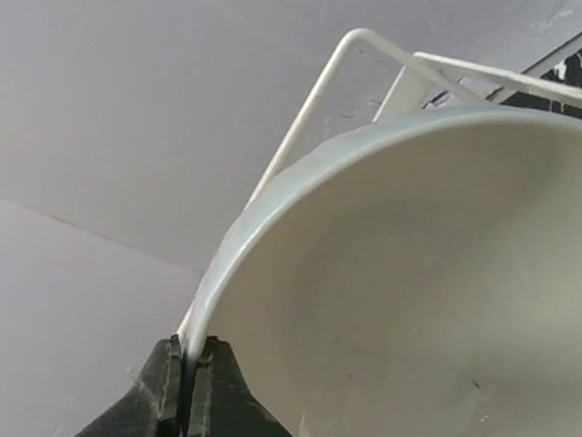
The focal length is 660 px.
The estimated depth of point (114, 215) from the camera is 0.683 meters.
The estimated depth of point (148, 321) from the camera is 0.726 meters.
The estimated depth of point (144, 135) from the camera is 0.557 meters.
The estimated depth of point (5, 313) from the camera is 0.650 meters.
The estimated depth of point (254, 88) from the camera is 0.484 meters.
